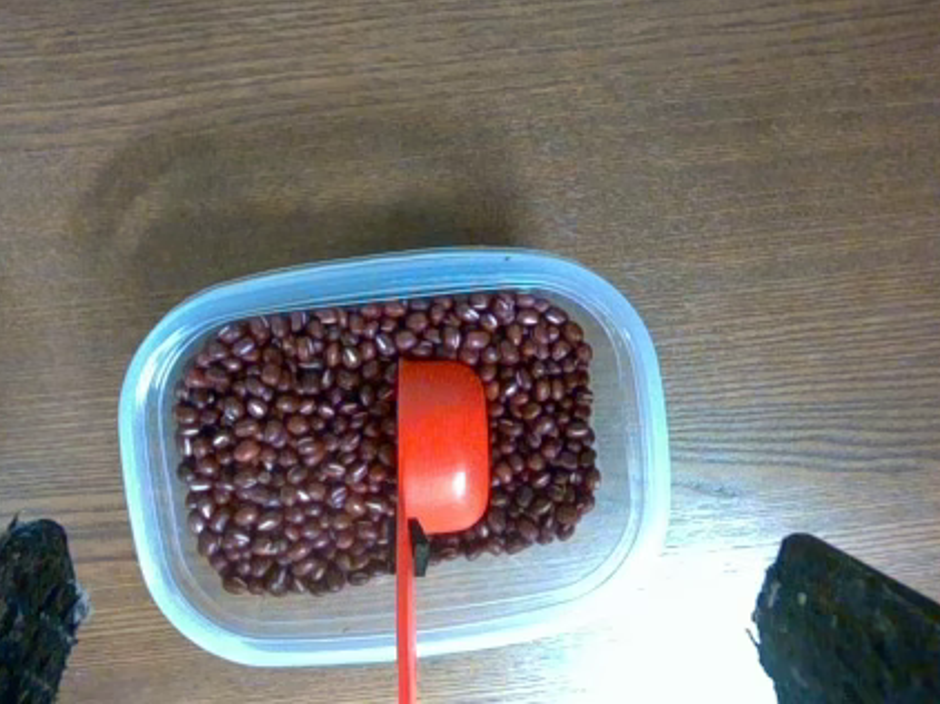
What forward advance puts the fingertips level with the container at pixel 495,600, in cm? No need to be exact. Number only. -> 10
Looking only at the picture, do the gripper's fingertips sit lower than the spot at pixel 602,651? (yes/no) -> No
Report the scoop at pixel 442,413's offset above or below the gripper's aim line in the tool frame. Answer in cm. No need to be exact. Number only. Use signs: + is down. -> 5
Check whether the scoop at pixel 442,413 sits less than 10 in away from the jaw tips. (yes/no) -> Yes
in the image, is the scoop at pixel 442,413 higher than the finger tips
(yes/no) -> Yes
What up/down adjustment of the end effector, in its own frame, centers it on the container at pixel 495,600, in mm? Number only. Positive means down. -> 108
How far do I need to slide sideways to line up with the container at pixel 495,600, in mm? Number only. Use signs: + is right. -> 21
